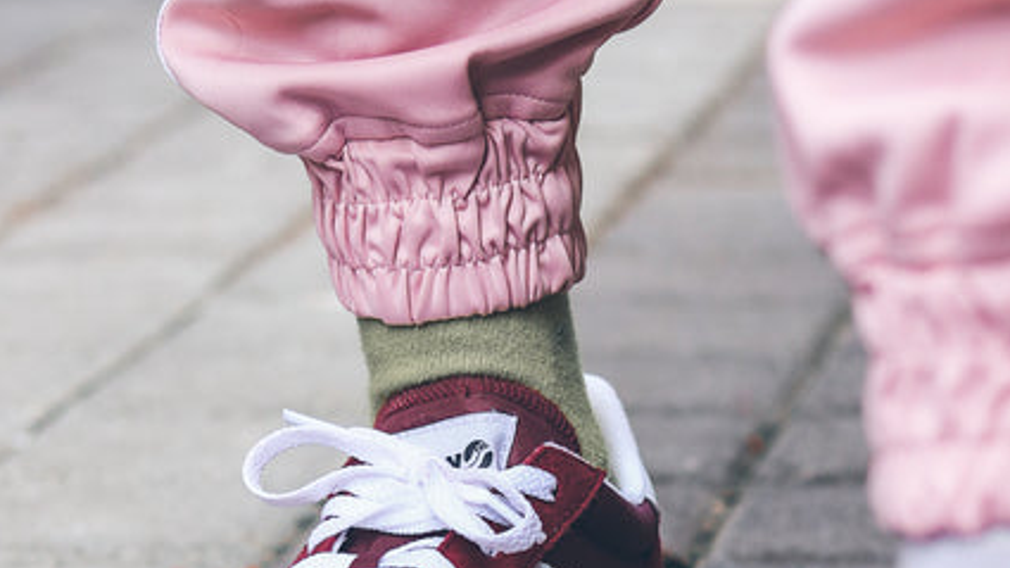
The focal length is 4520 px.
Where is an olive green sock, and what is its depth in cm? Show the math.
Pixel: (490, 355)
Opposite edges: (362, 338), (585, 374)
Size in pixels = √((585 - 362)² + (374 - 338)²) = 226 px
Actual size ≈ 7.6 cm
Distance = focal length · actual size / size in pixels = 4520 · 7.6 / 226 = 152.0 cm
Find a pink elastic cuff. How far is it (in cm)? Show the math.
Pixel: (450, 222)
Opposite edges: (322, 241), (578, 200)
Size in pixels = √((578 - 322)² + (241 - 200)²) = 259 px
Actual size ≈ 8.6 cm
Distance = focal length · actual size / size in pixels = 4520 · 8.6 / 259 = 150.1 cm
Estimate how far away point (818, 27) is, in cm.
120.6
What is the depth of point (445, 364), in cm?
151.6
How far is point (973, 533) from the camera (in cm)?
120.1
